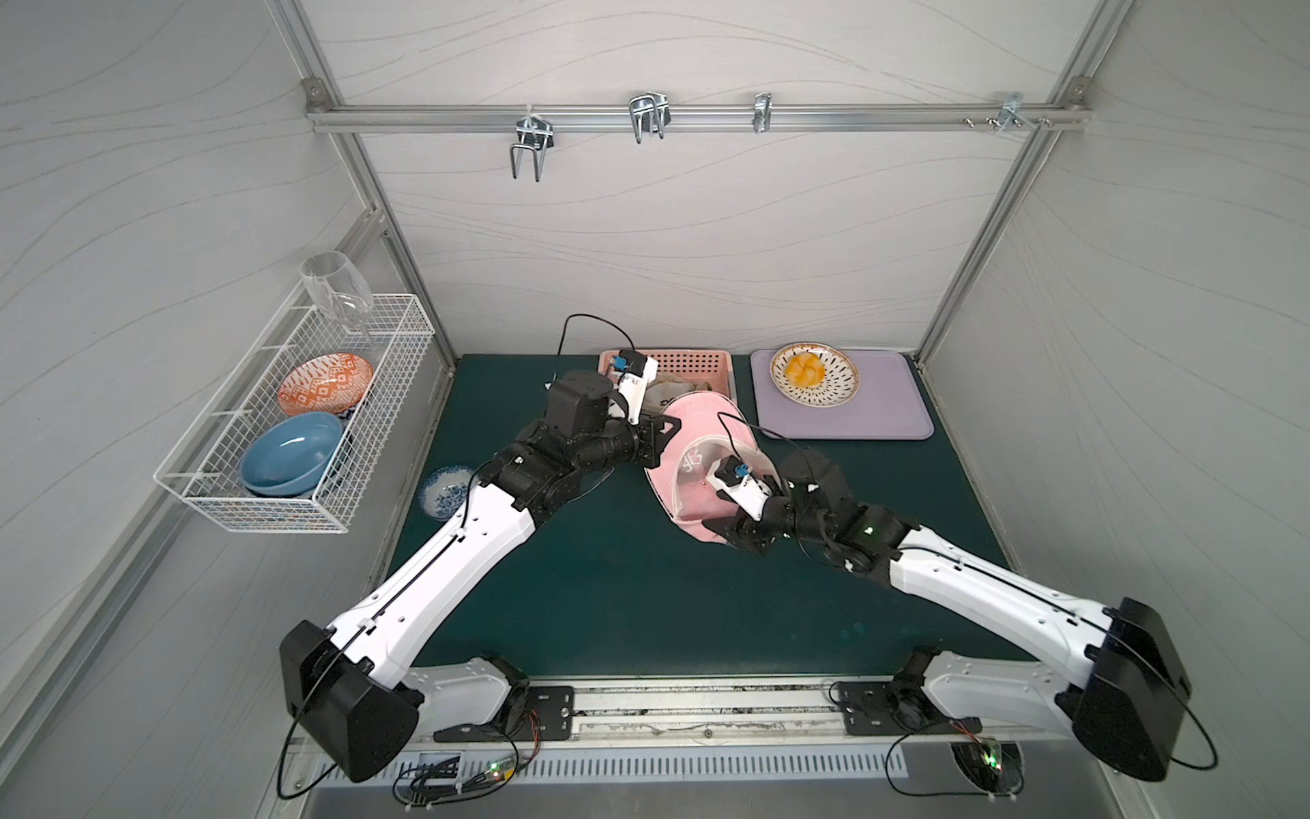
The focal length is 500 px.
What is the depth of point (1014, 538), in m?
0.967
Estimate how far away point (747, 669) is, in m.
0.793
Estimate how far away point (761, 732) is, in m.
0.743
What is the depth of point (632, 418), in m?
0.629
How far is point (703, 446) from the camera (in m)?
0.760
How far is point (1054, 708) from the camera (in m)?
0.479
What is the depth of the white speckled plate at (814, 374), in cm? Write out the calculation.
Actual span ≈ 20.1 cm
Edge pixels: (770, 374), (857, 374)
Span in pixels = 857 - 770 = 87 px
Distance = focal length × actual span / span in pixels = 500 × 20.1 / 87 = 115.5 cm
